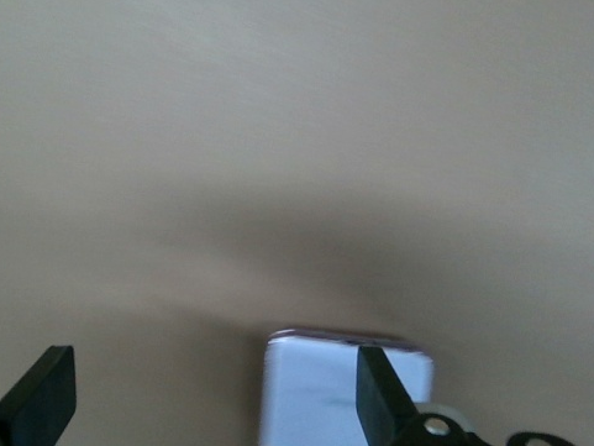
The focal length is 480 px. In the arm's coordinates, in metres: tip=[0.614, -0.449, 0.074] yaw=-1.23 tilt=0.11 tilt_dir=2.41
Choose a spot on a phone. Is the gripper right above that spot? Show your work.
Phone: at (310, 429)
Going straight down, the gripper lands at: (241, 278)
Offset right in the picture: about 0.034 m
Offset up in the picture: about -0.069 m
Picture right, in the arm's axes = (cos(yaw), sin(yaw)) = (cos(-1.23), sin(-1.23)) = (0.334, -0.942)
Picture up, in the arm's axes = (-sin(yaw), cos(yaw)) = (0.942, 0.334)
Move = offset right * picture right + offset up * picture up = 0.034 * (0.334, -0.942) + (-0.069) * (0.942, 0.334) = (-0.054, -0.055) m
New position = tip + move = (0.614, -0.449) + (-0.054, -0.055) = (0.560, -0.504) m
Length of the move = sqrt((-0.054)^2 + (-0.055)^2) = 0.077 m
Lined up (within 0.02 m)? 0.077 >= 0.02, so no
